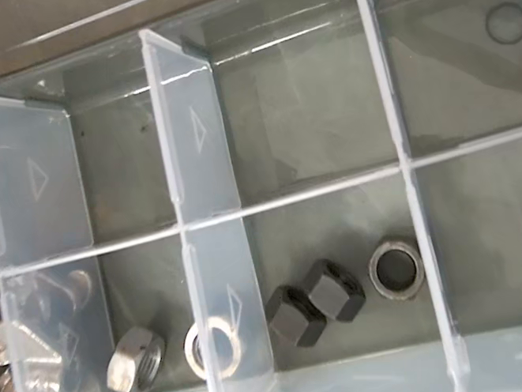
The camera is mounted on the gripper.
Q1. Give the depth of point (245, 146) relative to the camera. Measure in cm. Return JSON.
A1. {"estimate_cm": 22.3}

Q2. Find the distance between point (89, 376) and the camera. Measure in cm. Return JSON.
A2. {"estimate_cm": 23.2}

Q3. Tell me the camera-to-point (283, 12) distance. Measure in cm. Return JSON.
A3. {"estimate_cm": 21.1}

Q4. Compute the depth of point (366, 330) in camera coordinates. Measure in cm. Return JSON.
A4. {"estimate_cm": 21.2}

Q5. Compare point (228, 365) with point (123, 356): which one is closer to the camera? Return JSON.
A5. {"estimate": "point (228, 365)"}

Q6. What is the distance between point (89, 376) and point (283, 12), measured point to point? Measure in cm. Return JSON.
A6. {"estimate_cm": 16.0}

